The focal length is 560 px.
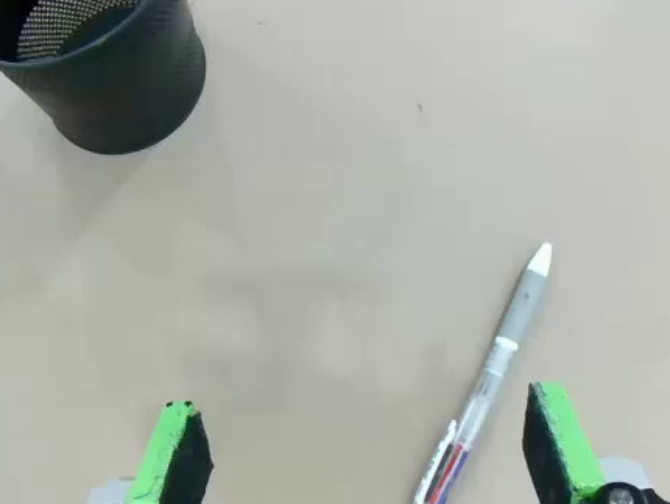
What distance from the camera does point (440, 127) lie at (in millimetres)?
264

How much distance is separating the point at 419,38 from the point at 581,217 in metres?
0.12

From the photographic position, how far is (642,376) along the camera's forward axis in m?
0.26

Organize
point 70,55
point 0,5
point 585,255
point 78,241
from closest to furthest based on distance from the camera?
point 70,55, point 0,5, point 78,241, point 585,255

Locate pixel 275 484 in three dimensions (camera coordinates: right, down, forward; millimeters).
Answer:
(-27, 103, 235)

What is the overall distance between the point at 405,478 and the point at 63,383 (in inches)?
6.38

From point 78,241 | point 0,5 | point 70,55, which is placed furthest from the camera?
point 78,241

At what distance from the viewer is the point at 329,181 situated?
0.26 metres

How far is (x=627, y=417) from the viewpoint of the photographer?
25.6 cm

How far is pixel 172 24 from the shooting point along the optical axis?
188mm

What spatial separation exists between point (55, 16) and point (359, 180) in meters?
0.16

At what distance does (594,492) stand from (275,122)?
0.21m

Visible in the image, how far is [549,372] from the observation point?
25.5 centimetres

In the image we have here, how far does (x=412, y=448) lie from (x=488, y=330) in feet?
0.21

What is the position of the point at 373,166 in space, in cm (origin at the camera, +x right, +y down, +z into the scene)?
(1.7, -4.0, 25.8)

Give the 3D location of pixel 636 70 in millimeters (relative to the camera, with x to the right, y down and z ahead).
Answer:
(173, -106, 283)

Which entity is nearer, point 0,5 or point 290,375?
point 0,5

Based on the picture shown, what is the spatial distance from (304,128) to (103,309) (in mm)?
123

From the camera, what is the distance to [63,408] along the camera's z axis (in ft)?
0.75

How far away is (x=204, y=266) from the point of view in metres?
0.24

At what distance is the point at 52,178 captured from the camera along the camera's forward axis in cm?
24.2

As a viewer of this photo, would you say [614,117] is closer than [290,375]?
No

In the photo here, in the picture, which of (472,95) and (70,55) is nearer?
(70,55)
